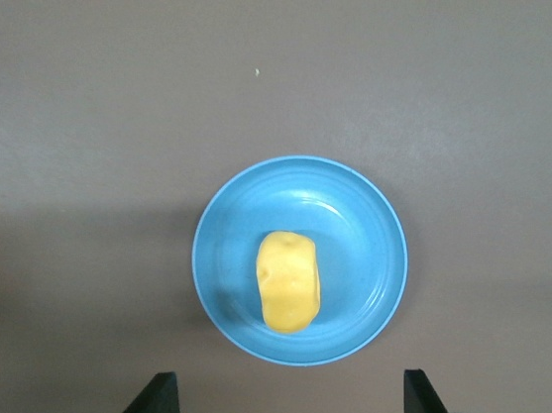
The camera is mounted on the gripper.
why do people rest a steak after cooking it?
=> so it keeps its juices
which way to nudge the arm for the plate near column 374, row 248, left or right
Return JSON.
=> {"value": "right"}
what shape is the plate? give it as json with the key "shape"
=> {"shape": "round"}
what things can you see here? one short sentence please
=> a yellow potato-like object sits on a round blue plate on a grey surface, with two dark gripper tips at the bottom edge.
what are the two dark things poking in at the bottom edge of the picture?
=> the gripper's fingers
